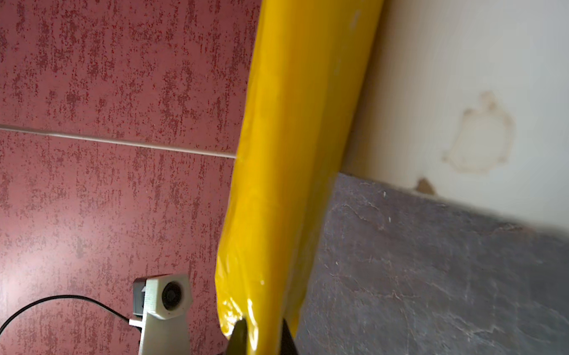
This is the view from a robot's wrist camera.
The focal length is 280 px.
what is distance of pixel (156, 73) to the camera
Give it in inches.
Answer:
20.9
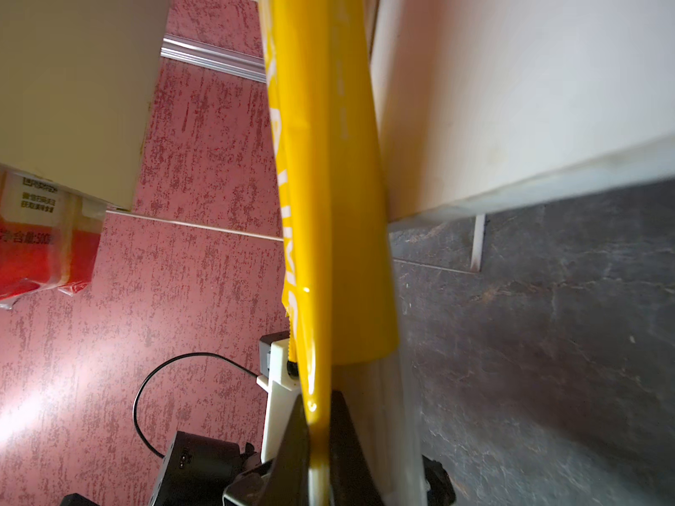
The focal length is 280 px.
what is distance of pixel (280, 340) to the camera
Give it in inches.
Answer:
8.5
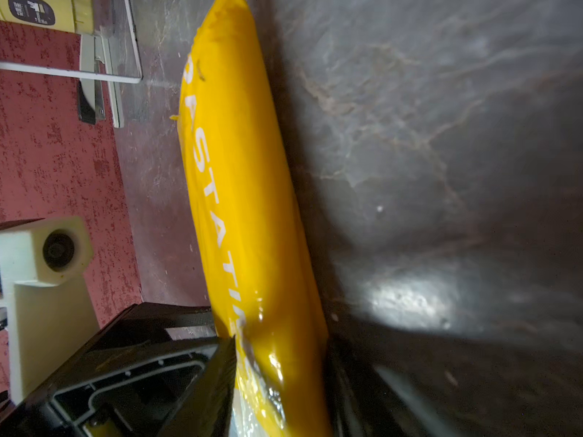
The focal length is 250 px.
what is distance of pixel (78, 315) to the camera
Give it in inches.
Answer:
5.6
